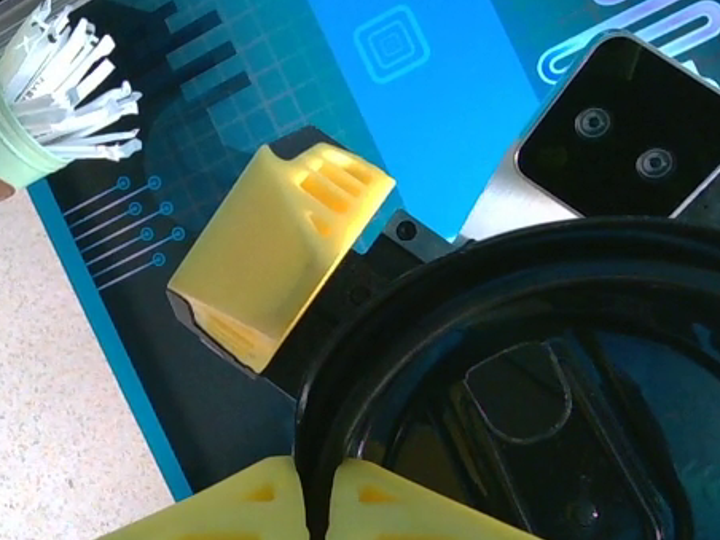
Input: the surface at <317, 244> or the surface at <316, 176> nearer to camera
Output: I'd say the surface at <317, 244>.
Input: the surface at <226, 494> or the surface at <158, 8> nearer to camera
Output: I'd say the surface at <226, 494>.
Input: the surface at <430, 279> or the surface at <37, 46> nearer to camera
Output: I'd say the surface at <430, 279>.
